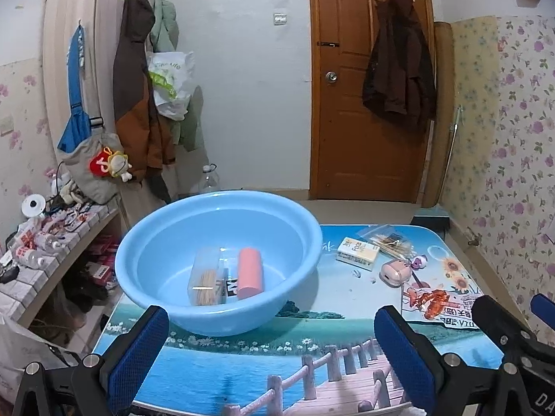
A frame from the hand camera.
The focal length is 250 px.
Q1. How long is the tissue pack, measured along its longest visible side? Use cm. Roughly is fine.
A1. The estimate for the length of the tissue pack is 6 cm.

